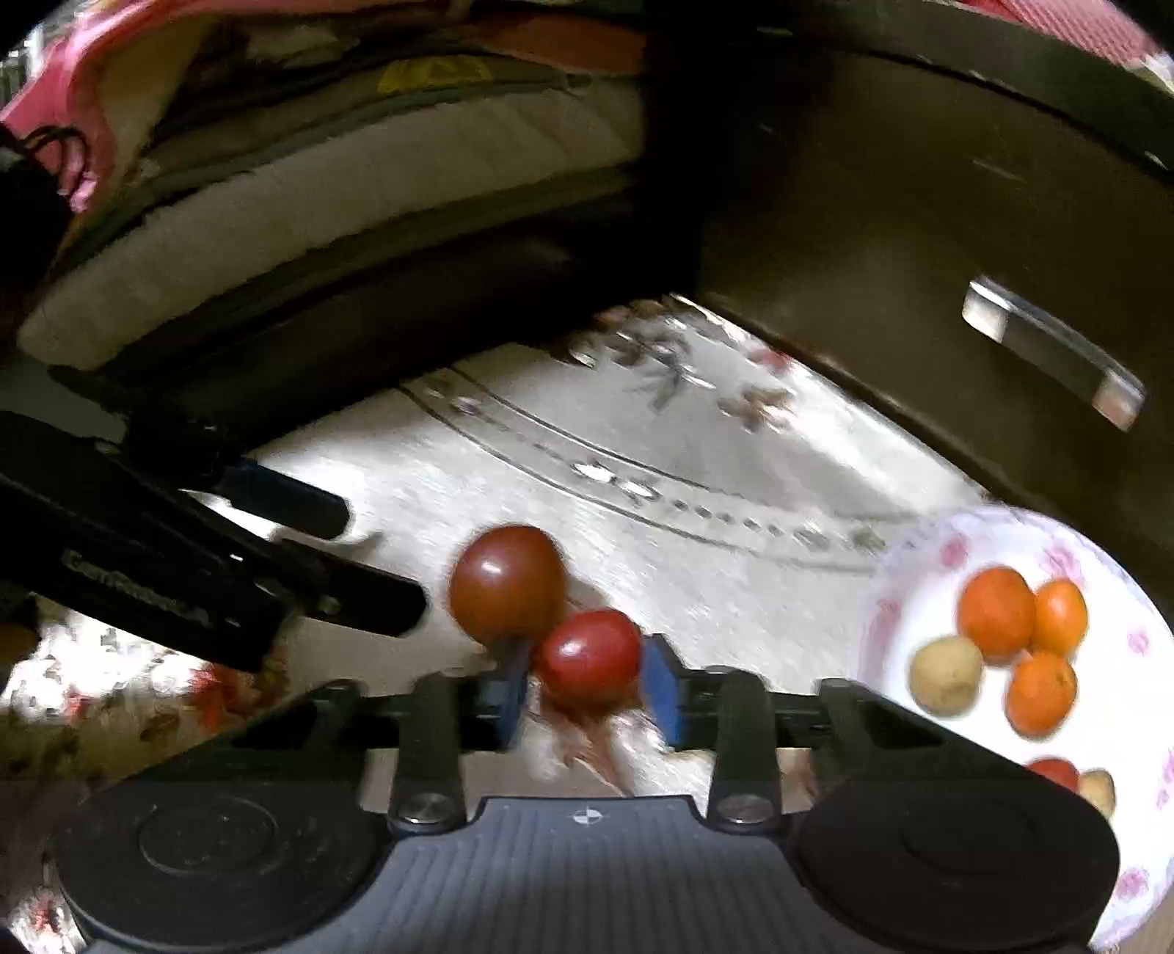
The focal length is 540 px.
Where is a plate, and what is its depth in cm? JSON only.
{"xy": [1000, 534], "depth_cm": 17.9}
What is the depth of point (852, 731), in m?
0.07
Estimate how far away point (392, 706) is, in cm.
8.6
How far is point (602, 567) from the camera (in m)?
0.21
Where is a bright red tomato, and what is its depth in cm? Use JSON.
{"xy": [588, 664], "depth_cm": 15.2}
